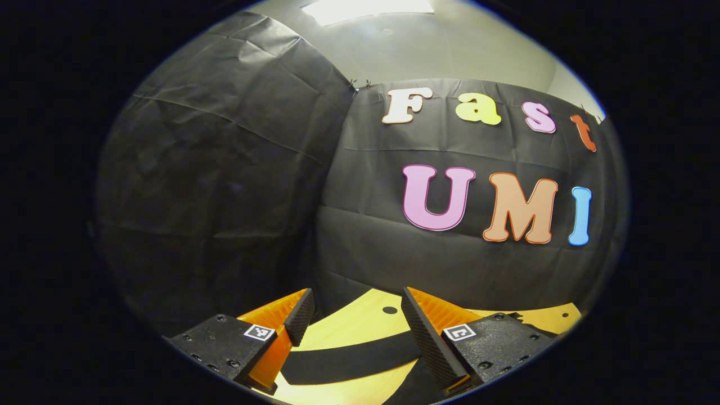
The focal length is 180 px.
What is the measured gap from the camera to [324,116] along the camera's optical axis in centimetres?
78.8

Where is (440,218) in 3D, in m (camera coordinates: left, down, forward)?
(-0.326, 0.065, 0.672)

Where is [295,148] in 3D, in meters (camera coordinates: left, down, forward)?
(0.270, -0.265, 0.676)

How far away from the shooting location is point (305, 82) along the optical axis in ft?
1.97

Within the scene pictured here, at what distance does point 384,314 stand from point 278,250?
507 millimetres

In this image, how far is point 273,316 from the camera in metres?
0.08

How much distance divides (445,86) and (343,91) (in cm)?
59.8

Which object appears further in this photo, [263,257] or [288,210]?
[288,210]

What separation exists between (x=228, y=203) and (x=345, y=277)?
0.68m

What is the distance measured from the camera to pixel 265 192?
1.891 ft

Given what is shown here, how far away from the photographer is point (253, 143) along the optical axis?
1.591 feet

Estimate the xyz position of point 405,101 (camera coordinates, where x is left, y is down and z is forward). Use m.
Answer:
(-0.244, -0.624, 0.780)

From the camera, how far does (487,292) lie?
0.52 meters

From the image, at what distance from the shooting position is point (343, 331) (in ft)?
1.25

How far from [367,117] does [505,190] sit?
820 millimetres

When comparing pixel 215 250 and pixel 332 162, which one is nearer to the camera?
pixel 215 250

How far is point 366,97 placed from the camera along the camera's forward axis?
0.91 m

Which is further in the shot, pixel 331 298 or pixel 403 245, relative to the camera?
pixel 331 298

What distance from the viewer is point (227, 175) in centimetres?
42.2

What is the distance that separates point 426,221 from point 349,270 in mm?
461

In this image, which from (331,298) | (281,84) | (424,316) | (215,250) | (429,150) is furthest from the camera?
(331,298)

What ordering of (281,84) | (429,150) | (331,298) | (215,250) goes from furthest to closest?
1. (331,298)
2. (429,150)
3. (281,84)
4. (215,250)

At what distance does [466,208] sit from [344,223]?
1.869ft
